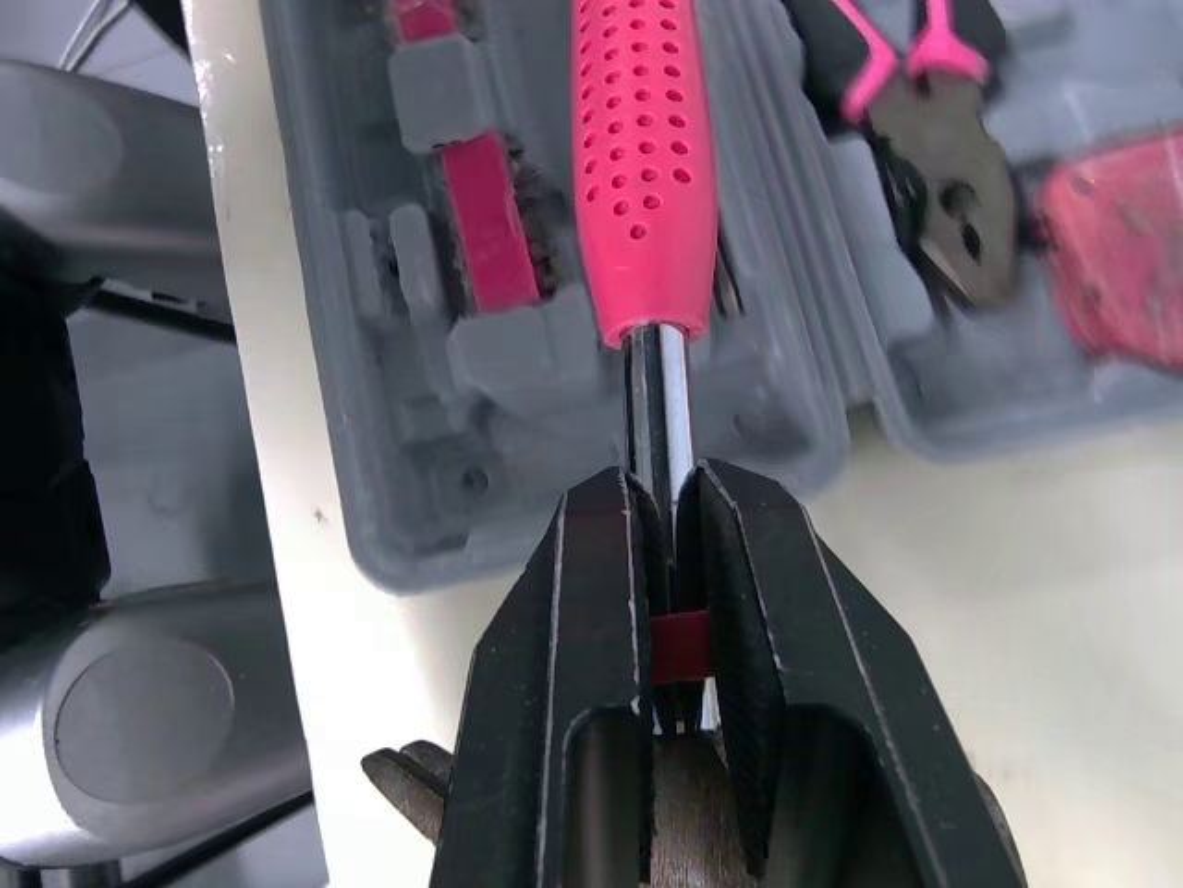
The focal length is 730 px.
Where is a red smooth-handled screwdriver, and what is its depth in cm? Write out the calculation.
Pixel: (647, 198)
Edges: (586, 268), (714, 264)
Apparent span = √((714 - 586)² + (268 - 264)²) = 128 px
Physical span ≈ 1.9 cm
Distance = focal length · physical span / apparent span = 730 · 1.9 / 128 = 10.8 cm
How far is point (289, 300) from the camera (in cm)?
19.7
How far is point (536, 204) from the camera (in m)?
0.18
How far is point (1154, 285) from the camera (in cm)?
15.9
